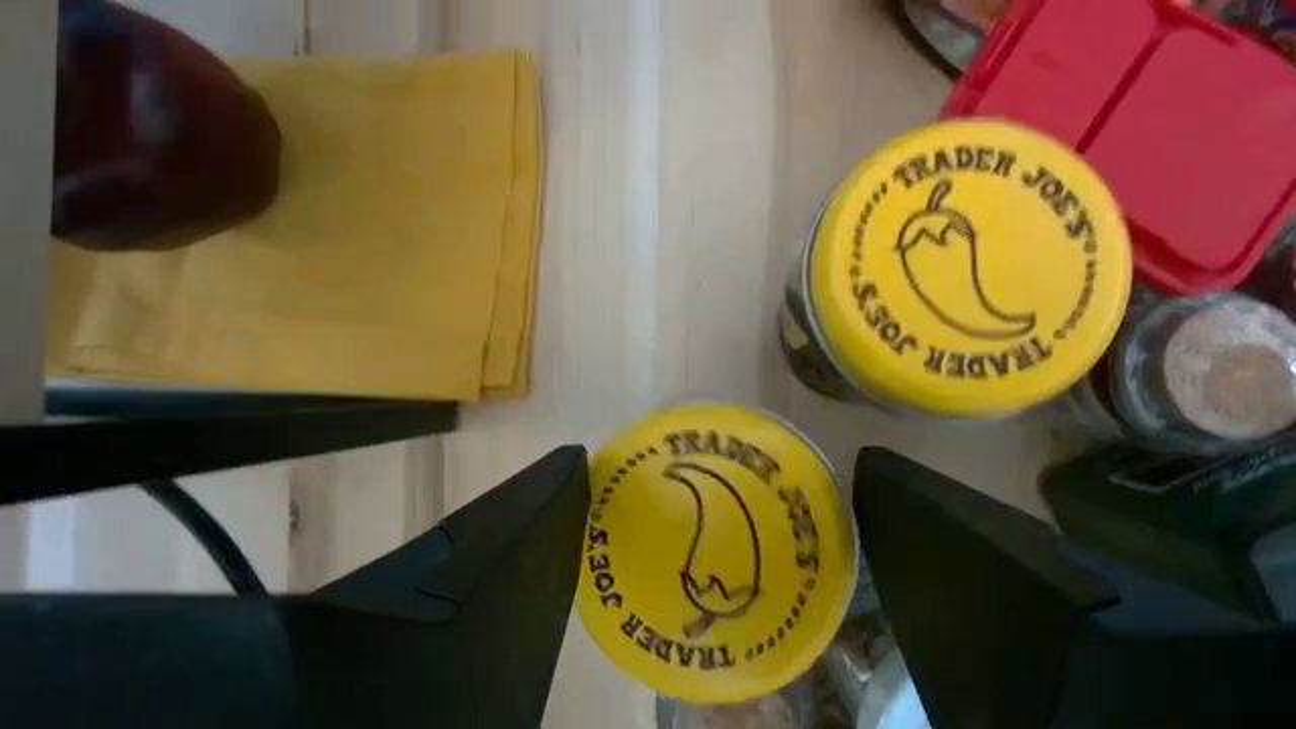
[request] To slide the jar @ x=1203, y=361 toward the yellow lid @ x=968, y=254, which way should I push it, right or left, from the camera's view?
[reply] Left
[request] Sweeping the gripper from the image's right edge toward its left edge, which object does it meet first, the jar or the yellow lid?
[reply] The jar
